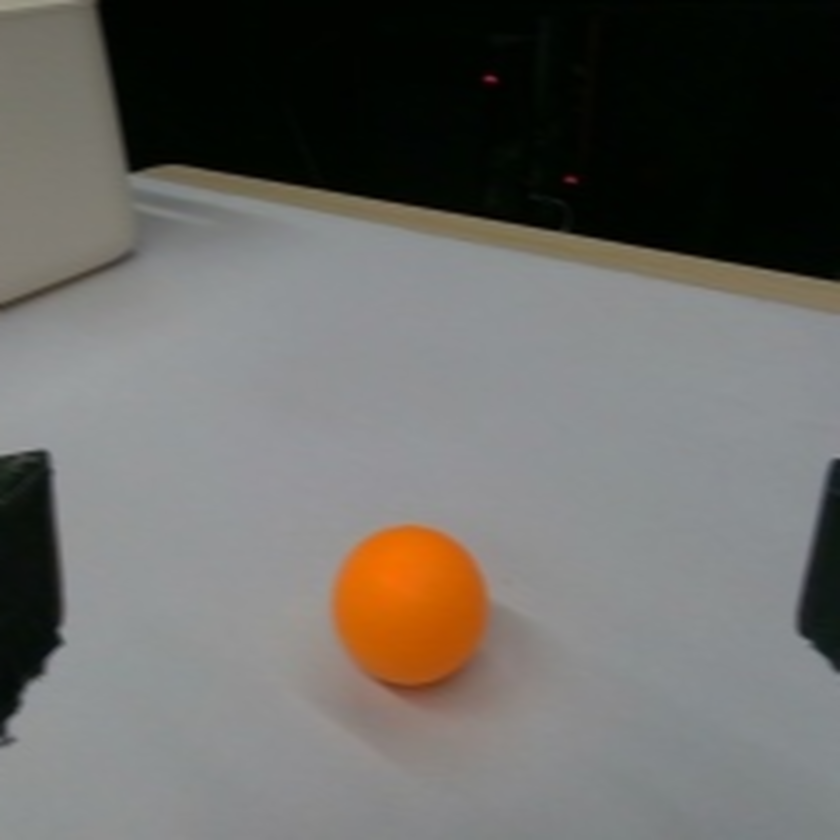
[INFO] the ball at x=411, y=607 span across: 3.9 cm
